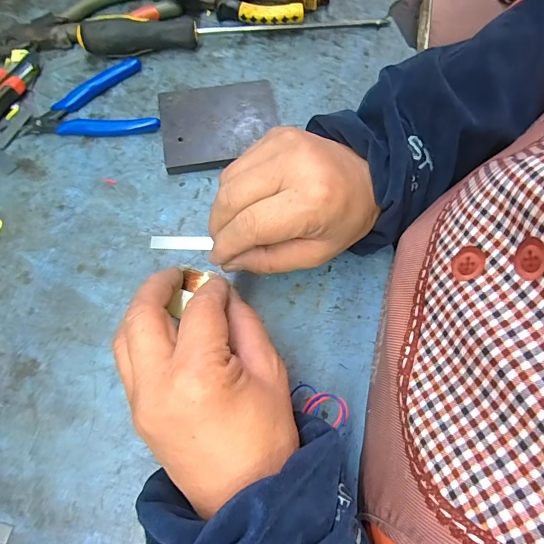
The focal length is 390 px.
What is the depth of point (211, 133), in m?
0.352
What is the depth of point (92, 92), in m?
0.352
